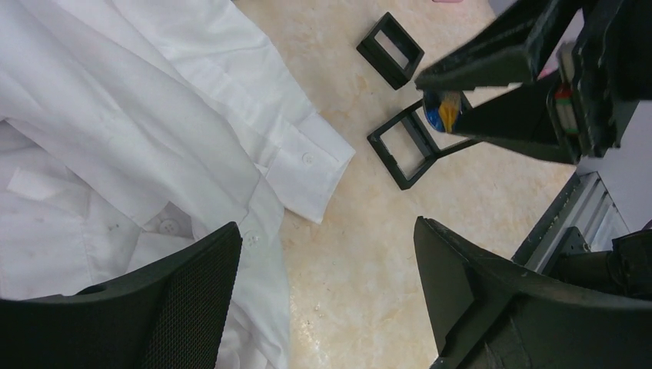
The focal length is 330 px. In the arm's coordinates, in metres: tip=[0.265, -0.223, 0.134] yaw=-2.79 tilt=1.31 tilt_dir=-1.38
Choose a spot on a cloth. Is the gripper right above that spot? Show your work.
Cloth: at (157, 109)
Going straight down, the gripper lands at: (270, 254)
Offset right in the picture: about -0.079 m
Offset up in the picture: about 0.069 m
Picture right, in the arm's axes = (cos(yaw), sin(yaw)) = (cos(-2.79), sin(-2.79)) = (-0.939, -0.344)
Picture up, in the arm's axes = (-sin(yaw), cos(yaw)) = (0.344, -0.939)
Move = offset right * picture right + offset up * picture up = -0.079 * (-0.939, -0.344) + 0.069 * (0.344, -0.939) = (0.098, -0.038) m
Goal = tip + move = (0.265, -0.223) + (0.098, -0.038) = (0.363, -0.261) m
Distance to move = sqrt(0.098^2 + (-0.038)^2) = 0.105 m
Lined up (within 0.02 m)? 0.105 >= 0.02, so no
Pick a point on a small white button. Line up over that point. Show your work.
Small white button: at (168, 227)
Going straight down, the gripper lands at: (270, 254)
Offset right in the picture: about -0.059 m
Offset up in the picture: about 0.014 m
Picture right, in the arm's axes = (cos(yaw), sin(yaw)) = (cos(-2.79), sin(-2.79)) = (-0.939, -0.344)
Picture up, in the arm's axes = (-sin(yaw), cos(yaw)) = (0.344, -0.939)
Move = offset right * picture right + offset up * picture up = -0.059 * (-0.939, -0.344) + 0.014 * (0.344, -0.939) = (0.060, 0.007) m
Goal = tip + move = (0.265, -0.223) + (0.060, 0.007) = (0.325, -0.216) m
Distance to move = sqrt(0.060^2 + 0.007^2) = 0.060 m
Lined up already (within 0.02 m)? 0.060 >= 0.02, so no
